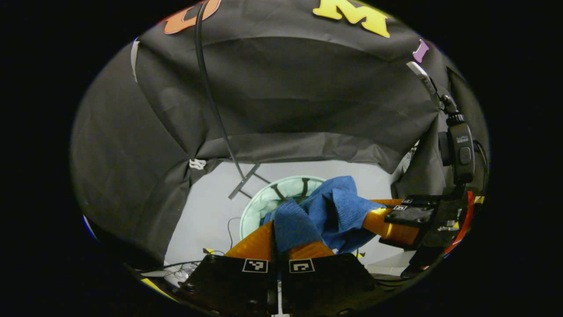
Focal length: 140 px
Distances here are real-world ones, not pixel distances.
Straight-line distance, the point at column 211, row 71 to the point at column 357, row 112: 63.7 cm.
The Euclidean distance from the point at column 309, row 252 to the point at column 244, row 249 measures 4.7 cm.
Looking at the point at column 309, row 252 and the point at column 229, row 209, the one further back is the point at column 229, row 209.
The camera sees the point at column 244, row 249 at a depth of 8.3 cm.
